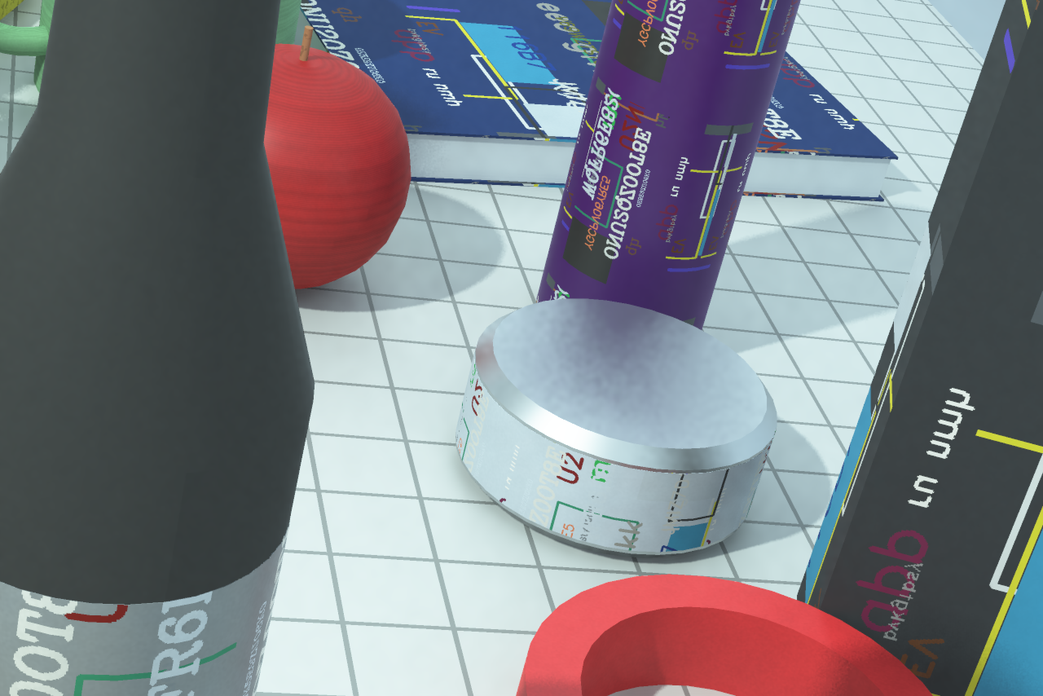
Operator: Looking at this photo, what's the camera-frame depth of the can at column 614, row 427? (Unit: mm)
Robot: 531 mm.
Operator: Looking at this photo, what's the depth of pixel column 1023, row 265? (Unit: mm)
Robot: 451 mm.
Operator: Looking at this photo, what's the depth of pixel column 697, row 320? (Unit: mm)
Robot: 635 mm.
